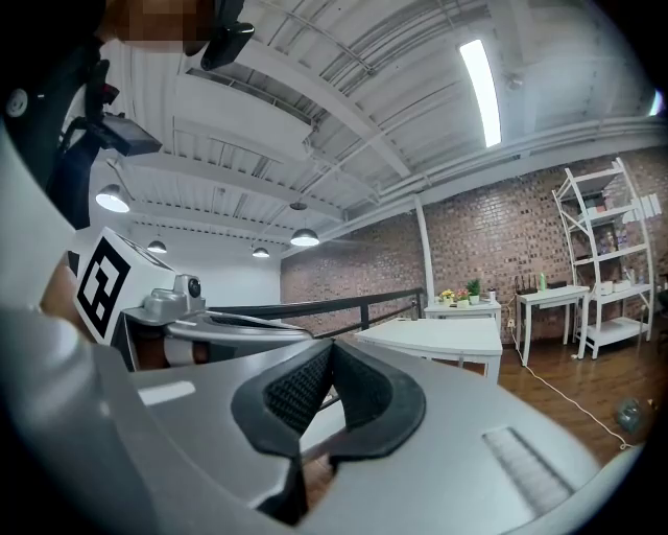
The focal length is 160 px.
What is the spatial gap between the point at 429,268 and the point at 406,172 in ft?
4.955

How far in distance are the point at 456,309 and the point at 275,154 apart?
9.086 ft

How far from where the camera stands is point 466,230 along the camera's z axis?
6.413 feet

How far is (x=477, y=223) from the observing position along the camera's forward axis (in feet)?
5.981

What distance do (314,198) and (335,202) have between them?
0.488 metres

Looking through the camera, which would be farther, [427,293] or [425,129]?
[427,293]

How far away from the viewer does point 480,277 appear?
1775 mm

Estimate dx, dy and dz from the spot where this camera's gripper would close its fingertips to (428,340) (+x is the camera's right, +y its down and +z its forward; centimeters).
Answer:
(52.8, 37.0, 64.6)

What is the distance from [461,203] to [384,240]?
5.010ft

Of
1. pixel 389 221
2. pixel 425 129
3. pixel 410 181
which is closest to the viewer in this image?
pixel 425 129

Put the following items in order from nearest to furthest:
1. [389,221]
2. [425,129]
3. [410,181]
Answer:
1. [425,129]
2. [410,181]
3. [389,221]

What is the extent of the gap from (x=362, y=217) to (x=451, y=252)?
72.67 inches

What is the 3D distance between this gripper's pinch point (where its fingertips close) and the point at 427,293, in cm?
263.7

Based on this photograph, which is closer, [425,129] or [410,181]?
[425,129]

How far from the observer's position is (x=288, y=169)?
2.337 metres

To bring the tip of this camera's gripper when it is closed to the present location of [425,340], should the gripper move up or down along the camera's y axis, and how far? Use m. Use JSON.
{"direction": "down", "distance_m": 0.369}

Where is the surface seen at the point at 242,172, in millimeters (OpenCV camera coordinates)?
(-1557, -1544, 2226)

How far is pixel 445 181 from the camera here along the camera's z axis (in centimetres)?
213.7

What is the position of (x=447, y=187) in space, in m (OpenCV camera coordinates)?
(1.863, -1.271, 2.136)

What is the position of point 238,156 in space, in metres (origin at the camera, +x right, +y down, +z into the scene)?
(-1.449, -1.626, 1.881)

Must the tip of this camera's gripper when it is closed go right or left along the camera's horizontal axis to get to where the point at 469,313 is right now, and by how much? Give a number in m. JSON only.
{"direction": "right", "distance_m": 1.359}

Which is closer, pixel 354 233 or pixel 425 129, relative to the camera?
pixel 425 129

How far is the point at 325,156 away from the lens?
194.5 centimetres

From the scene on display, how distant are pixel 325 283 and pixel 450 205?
335.3 centimetres

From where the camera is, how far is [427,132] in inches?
62.55

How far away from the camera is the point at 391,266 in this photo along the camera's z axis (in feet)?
9.414

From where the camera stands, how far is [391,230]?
291.0 centimetres
